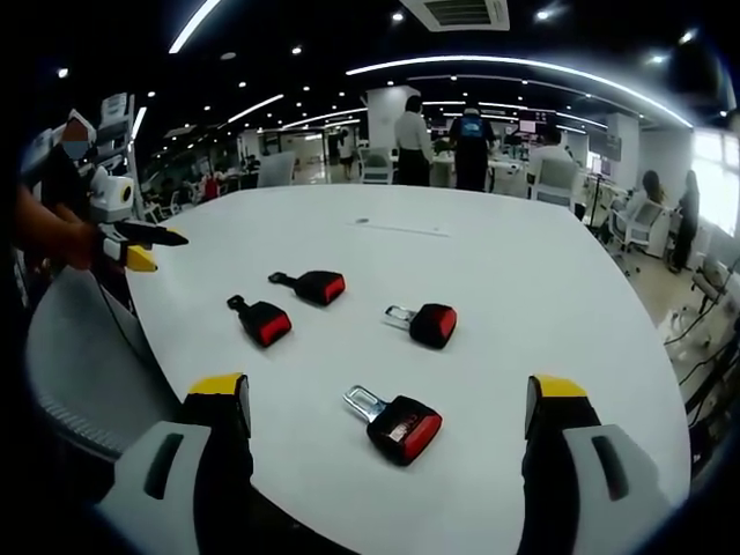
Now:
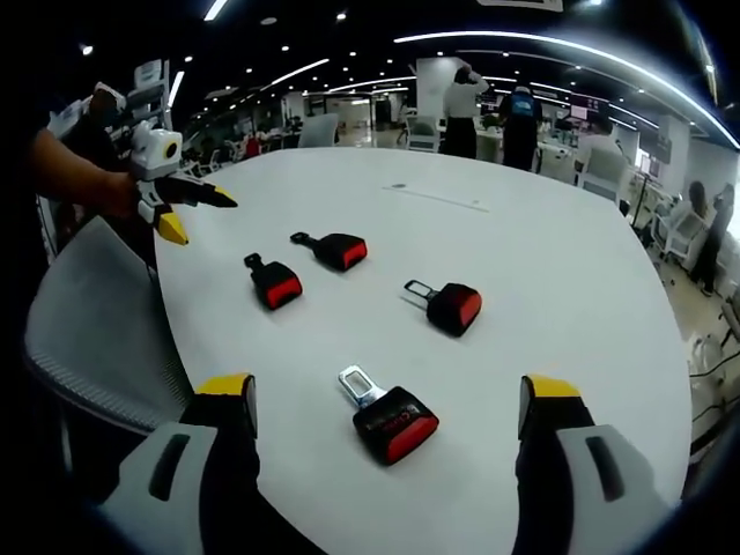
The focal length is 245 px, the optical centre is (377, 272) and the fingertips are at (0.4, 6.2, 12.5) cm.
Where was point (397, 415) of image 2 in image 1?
[406, 418]
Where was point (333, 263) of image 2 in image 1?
[315, 298]
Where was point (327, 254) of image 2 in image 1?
[308, 291]
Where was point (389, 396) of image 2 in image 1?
[393, 405]
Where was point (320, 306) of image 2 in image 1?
[310, 339]
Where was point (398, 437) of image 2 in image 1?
[411, 437]
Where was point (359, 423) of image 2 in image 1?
[373, 432]
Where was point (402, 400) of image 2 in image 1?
[407, 406]
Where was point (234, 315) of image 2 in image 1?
[226, 355]
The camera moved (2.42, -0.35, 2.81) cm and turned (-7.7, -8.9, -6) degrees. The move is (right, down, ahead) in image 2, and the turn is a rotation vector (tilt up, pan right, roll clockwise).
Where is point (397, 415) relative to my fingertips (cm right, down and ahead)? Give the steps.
Same point in image 1: (406, 418)
Lens distortion: large, but it has little effect on this depth
Without the rotation = (406, 418) rotated by (7.7, 8.9, 6) degrees = (429, 383)
Parallax in x = 429 − 397 = 32 px
Pixels from centre = 429 − 377 = 52 px
Depth = (focal length × move right − pixels from centre × move ahead) ÷ parallax = (245 × 2.42 − 52 × 2.81) ÷ 32 = (592.9 − 146.12) ÷ 32 = 446.78 ÷ 32 = 14.0 cm
Right of the camera ≈ 1.3 cm
Down from the camera ≈ 9.4 cm
Offset = (right, down, depth) − fingertips = (1.3, 9.4, 14.0) − (0.4, 6.2, 12.5) = (0.9, 3.2, 1.5) cm
Would closing now pinch that exact spot? no
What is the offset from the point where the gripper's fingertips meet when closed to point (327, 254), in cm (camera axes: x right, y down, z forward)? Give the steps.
Same point in image 1: (308, 291)
Lens distortion: too large to triangulate
Depth by eye ≈ 33.6 cm
Right of the camera = (x − centre x) × depth ÷ focal length = (327 − 377) × 33.6 ÷ 245 = -6.9 cm
Down from the camera = (y − centre y) × depth ÷ focal length = (254 − 272) × 33.6 ÷ 245 = -2.5 cm
Offset = (right, down, depth) − fingertips = (-6.9, -2.5, 33.6) − (0.4, 6.2, 12.5) = (-7.3, -8.7, 21.1) cm
Would closing now pinch that exact spot? no
